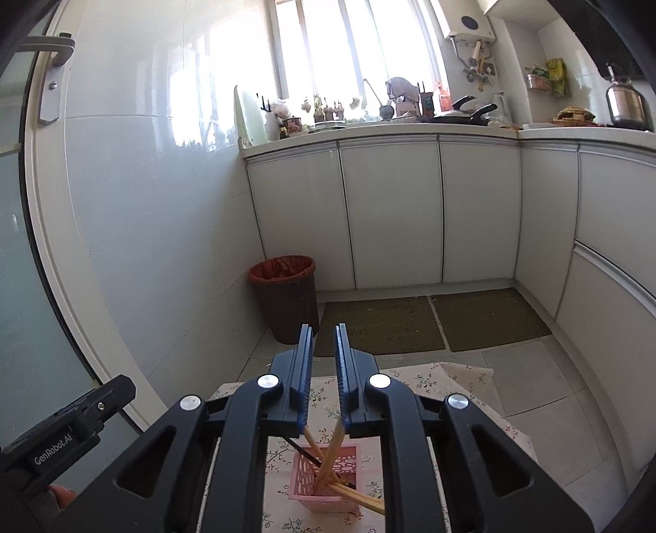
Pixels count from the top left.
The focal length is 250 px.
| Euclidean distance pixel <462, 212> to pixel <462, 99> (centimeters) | 59 |
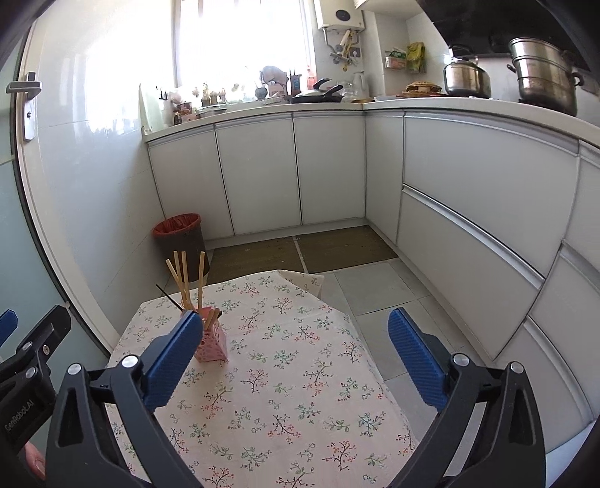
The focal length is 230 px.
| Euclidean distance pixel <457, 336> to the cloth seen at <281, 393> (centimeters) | 70 |
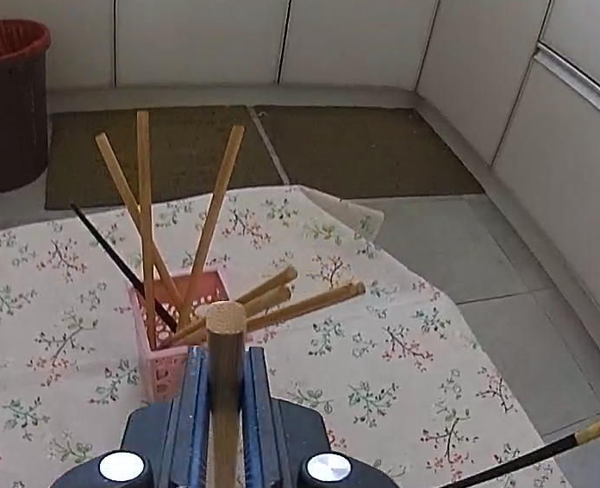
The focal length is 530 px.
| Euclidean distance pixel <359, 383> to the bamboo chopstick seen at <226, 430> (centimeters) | 38 |
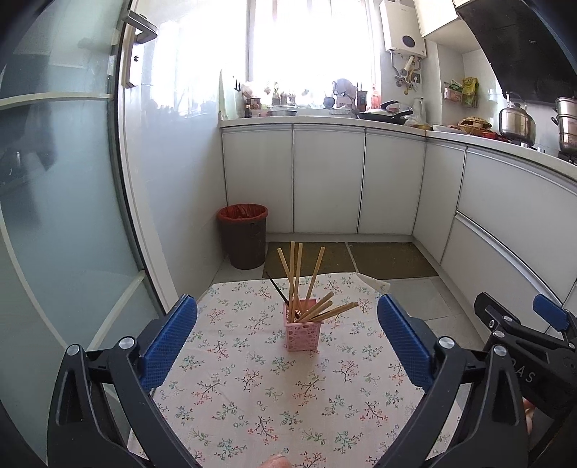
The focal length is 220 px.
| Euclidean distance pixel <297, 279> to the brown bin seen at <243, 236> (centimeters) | 68 |
